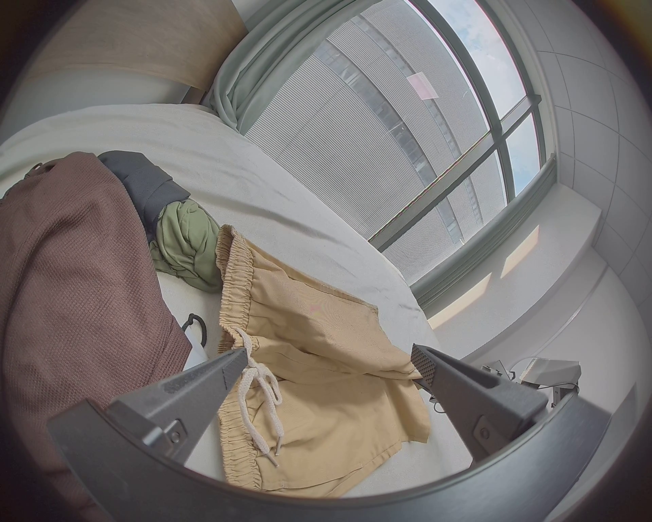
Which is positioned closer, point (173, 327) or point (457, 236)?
point (173, 327)

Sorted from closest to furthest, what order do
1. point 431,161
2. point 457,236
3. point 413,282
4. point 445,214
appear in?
point 431,161 → point 445,214 → point 457,236 → point 413,282

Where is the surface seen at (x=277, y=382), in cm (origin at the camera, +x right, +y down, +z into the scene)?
(-5.1, 13.0, 16.3)

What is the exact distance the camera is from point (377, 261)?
1.100 m

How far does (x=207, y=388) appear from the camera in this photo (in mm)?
49

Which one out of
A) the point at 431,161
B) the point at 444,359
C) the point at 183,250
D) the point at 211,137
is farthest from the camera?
the point at 431,161

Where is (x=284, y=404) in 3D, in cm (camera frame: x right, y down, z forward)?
(-4.5, 15.8, 15.9)

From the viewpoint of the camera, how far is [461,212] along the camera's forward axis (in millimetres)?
1376

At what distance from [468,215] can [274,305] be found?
1.984 m

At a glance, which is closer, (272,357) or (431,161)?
(272,357)

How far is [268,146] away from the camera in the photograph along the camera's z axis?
3.161 ft

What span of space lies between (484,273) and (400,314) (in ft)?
5.695

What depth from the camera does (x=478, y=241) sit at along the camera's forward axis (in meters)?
1.448

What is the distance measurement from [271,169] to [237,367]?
2.843 feet

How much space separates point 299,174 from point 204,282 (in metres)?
1.114

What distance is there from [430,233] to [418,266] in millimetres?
386

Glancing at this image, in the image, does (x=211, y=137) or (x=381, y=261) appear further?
(x=381, y=261)

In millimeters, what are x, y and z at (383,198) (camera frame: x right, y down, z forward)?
(463, -504, 1335)

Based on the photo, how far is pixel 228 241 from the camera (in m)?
0.203

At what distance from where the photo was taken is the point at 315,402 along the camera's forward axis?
0.631 ft

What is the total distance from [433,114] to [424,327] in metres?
1.495

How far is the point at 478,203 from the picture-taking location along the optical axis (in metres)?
1.348

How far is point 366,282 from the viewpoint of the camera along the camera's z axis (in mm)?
649
